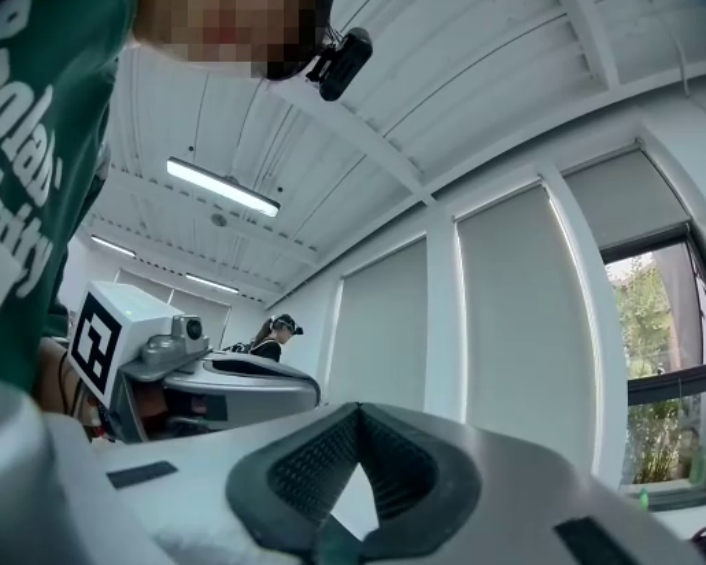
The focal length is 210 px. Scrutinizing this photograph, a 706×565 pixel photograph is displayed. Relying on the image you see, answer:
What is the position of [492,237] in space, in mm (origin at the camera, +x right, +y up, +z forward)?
(996, 332, 1297)

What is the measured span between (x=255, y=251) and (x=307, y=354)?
1.769 metres

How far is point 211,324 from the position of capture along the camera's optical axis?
4.299 meters

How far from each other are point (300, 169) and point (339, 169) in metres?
0.352

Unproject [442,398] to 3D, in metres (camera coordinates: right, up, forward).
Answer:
(0.520, -0.678, 1.048)

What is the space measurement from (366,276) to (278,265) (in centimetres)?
174.9

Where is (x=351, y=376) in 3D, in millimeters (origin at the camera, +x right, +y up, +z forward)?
(-20, -946, 1967)

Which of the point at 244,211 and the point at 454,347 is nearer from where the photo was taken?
the point at 454,347

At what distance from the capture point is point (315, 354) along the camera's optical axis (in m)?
2.409

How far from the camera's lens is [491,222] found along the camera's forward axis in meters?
1.340

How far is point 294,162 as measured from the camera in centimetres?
169.9

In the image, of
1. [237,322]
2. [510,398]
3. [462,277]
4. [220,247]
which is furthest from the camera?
[237,322]

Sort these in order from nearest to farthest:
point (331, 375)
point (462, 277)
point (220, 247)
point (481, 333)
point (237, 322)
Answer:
point (481, 333) → point (462, 277) → point (331, 375) → point (220, 247) → point (237, 322)

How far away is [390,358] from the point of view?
5.471ft

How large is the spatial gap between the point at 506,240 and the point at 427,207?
76.8 centimetres

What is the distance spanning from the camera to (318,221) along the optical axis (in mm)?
2359

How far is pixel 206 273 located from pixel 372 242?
131.78 inches

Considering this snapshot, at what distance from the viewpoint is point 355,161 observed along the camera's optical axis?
1.635m

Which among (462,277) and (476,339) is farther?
(462,277)

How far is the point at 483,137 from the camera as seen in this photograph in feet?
3.864

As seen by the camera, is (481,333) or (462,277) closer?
(481,333)

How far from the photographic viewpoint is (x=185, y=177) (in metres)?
1.469

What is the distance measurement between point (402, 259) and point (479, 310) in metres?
0.944
